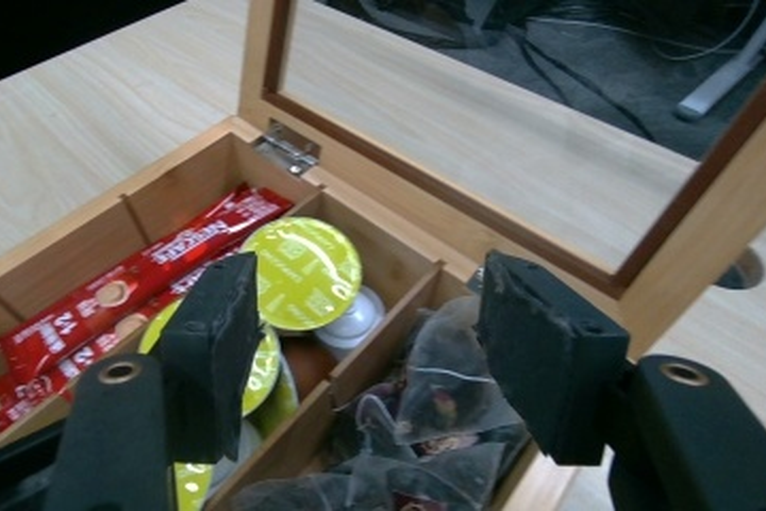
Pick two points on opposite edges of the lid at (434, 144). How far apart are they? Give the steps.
True size ≈ 21.6 cm
Endpoints: (243, 115), (725, 188)
Size in the image = √((725 - 243)² + (188 - 115)²) = 487 px
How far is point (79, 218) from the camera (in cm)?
21.8
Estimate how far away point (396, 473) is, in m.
0.16
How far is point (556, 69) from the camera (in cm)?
151.9
